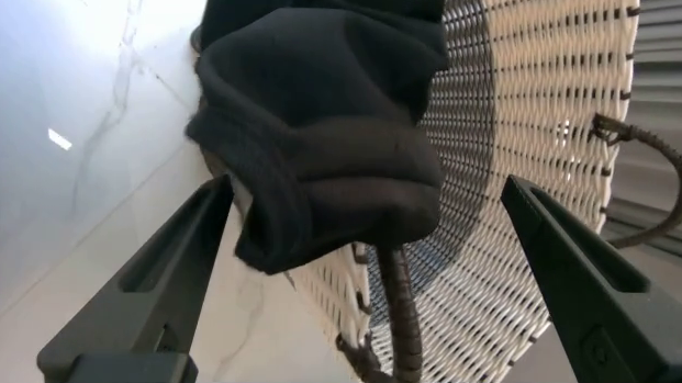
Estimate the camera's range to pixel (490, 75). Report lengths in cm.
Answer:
about 40.3 cm
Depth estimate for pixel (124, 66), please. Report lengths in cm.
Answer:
about 45.8 cm
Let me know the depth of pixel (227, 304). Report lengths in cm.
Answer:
about 64.5 cm
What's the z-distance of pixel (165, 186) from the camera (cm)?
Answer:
about 53.1 cm
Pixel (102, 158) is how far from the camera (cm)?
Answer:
about 47.7 cm
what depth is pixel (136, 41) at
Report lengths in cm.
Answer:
about 45.6 cm
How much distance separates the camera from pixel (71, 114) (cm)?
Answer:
about 44.5 cm
